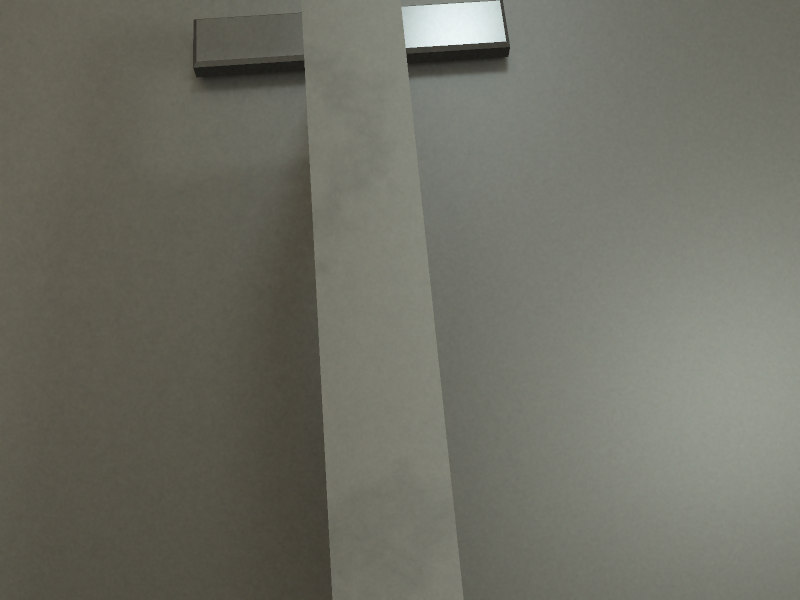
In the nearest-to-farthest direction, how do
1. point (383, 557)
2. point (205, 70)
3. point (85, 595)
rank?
point (383, 557), point (85, 595), point (205, 70)

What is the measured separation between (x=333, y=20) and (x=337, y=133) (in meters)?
0.037

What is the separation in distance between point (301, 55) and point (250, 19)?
0.035m

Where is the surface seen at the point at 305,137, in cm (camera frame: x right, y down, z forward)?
(-4.7, -8.1, 43.6)

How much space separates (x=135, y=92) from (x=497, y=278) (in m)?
0.207

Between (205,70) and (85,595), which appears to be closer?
(85,595)

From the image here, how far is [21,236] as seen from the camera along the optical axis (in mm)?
415

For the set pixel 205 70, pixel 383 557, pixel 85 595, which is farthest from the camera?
pixel 205 70

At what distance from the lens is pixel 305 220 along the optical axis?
1.374 ft

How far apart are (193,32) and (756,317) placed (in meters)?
0.308

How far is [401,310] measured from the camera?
0.214m

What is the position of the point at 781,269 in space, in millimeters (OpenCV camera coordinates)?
(178, -14, 411)

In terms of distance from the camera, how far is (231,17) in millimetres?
449

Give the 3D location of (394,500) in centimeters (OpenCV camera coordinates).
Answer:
(-0.1, 4.5, 19.6)

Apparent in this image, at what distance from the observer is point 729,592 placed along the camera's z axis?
35.7 centimetres

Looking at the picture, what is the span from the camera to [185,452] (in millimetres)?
377

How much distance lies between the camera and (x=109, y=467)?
1.228 ft

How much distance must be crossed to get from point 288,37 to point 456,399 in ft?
0.665

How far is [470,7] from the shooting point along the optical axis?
0.452 m

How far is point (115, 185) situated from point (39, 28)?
107mm

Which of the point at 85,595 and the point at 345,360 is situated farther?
the point at 85,595

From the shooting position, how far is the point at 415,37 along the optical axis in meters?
0.445

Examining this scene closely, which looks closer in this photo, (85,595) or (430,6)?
(85,595)
